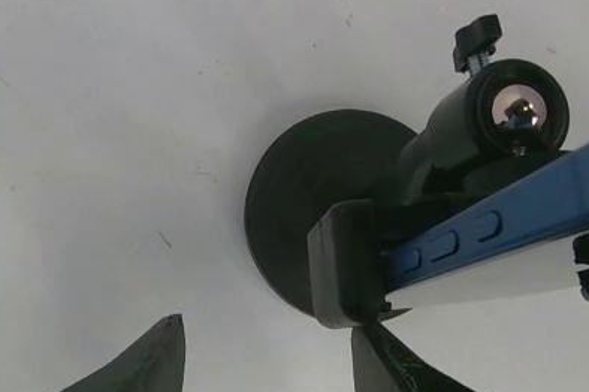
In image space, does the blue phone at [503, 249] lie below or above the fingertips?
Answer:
above
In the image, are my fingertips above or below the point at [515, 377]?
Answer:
above
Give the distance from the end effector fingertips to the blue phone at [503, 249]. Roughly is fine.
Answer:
69 mm
